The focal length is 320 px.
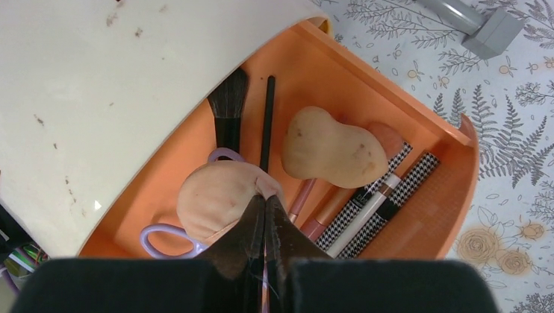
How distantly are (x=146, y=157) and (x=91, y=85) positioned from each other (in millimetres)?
37

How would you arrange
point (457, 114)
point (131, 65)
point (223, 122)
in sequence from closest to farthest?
point (131, 65) < point (223, 122) < point (457, 114)

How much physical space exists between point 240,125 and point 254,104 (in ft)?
0.049

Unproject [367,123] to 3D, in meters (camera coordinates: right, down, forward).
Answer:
(0.052, -0.019, 0.188)

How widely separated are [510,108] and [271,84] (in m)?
0.286

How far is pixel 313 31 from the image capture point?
0.526ft

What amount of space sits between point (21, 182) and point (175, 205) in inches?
3.31

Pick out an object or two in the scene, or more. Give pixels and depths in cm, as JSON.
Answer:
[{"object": "round peach puff", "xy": [216, 196], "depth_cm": 14.3}, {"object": "black brush", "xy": [228, 113], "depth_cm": 18.4}, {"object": "peach egg-shaped sponge", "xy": [332, 147], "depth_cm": 15.8}]

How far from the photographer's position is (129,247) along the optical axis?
21.2cm

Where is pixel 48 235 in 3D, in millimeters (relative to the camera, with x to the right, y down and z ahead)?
(-108, 37, 147)

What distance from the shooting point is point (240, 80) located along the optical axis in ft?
0.596

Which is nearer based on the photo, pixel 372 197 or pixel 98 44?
pixel 98 44

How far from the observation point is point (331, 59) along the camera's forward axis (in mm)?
181

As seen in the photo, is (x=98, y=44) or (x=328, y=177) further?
(x=328, y=177)

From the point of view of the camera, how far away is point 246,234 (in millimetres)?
94

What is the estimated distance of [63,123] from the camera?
5.02 inches

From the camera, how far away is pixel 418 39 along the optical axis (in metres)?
0.340

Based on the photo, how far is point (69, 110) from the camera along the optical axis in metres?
0.127
